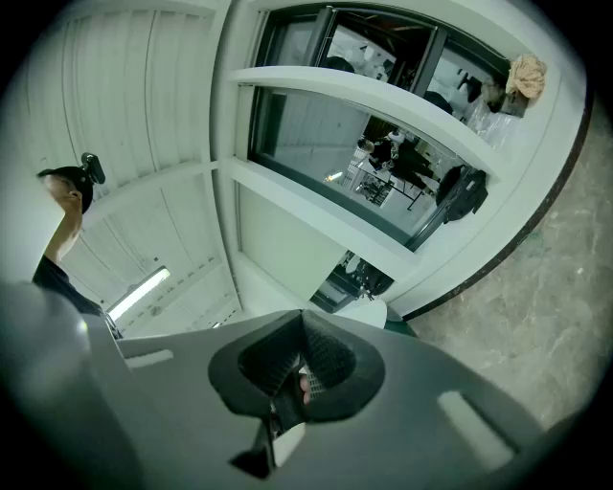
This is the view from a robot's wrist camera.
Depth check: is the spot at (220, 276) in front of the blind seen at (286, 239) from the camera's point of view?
no
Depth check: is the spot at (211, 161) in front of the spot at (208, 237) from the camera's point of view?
yes
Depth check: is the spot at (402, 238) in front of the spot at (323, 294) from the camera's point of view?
yes
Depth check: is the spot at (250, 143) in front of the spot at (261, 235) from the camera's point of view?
yes
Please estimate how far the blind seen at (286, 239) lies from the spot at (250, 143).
115 centimetres
